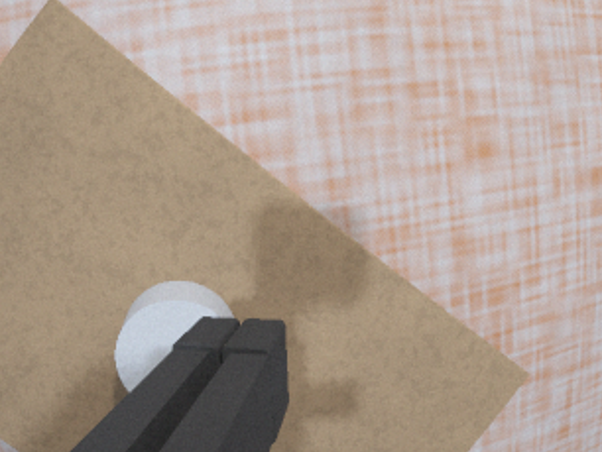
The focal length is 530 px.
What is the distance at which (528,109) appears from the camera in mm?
213

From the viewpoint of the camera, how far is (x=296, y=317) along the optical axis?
0.618 feet

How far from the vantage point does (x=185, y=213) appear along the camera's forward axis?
17.5cm

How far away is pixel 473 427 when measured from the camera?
212mm

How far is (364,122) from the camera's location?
7.93 inches

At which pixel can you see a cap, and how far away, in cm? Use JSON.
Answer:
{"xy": [162, 325], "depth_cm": 15.8}

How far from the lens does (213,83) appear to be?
7.44 inches

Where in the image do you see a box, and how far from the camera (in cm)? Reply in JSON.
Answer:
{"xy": [138, 213], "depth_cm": 17.2}

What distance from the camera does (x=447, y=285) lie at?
0.723 ft
